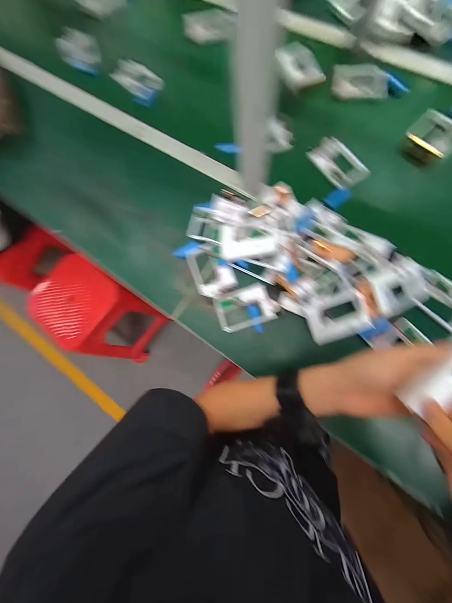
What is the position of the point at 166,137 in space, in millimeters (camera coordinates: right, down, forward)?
(-148, -402, 528)

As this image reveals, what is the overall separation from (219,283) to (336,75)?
0.52 metres

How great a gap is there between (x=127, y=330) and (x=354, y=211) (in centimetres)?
116.9

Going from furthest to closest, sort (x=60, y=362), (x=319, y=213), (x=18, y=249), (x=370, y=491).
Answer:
(x=60, y=362)
(x=18, y=249)
(x=370, y=491)
(x=319, y=213)

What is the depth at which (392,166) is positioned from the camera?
18.47 inches

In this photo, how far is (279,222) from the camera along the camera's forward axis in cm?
38.0

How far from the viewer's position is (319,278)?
14.39 inches

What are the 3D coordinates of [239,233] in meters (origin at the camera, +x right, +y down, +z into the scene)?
(0.025, -0.124, 0.393)

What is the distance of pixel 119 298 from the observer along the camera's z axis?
73.7 cm

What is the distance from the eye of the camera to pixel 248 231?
0.39 m

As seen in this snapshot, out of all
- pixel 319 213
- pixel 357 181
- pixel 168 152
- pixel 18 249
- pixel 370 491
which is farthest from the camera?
pixel 18 249

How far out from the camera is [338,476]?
2.270 feet

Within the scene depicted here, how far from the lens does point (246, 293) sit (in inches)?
16.01

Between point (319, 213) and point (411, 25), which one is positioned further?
point (411, 25)

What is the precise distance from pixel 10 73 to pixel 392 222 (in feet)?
3.44

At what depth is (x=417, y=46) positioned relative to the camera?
48.2cm

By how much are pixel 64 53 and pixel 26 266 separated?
0.73 meters

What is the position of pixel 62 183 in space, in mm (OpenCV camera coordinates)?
(-439, -316, 575)

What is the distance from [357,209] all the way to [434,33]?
0.37 m

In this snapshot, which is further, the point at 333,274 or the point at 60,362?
the point at 60,362

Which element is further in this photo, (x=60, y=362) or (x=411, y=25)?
(x=60, y=362)

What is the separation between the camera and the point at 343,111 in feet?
1.59

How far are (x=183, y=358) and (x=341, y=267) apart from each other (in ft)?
2.45
